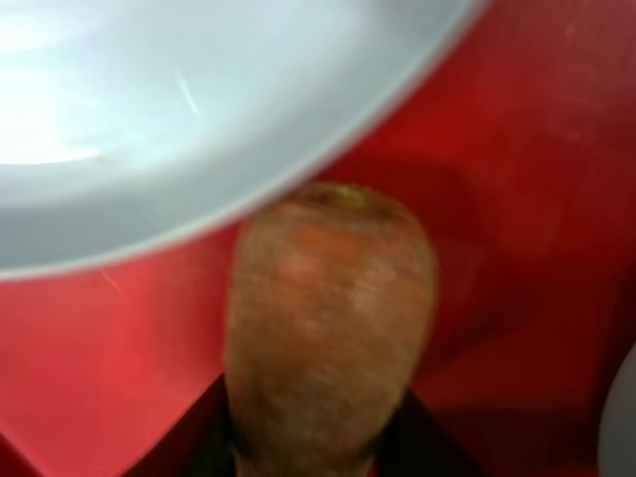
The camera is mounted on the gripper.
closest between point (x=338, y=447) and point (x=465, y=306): point (x=338, y=447)
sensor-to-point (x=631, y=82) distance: 8.2 centimeters
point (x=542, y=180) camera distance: 8.7 centimeters
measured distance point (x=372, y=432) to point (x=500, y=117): 6.2 centimeters
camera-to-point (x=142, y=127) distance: 7.4 centimeters
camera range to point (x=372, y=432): 7.1 centimeters
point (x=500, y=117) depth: 8.3 centimeters
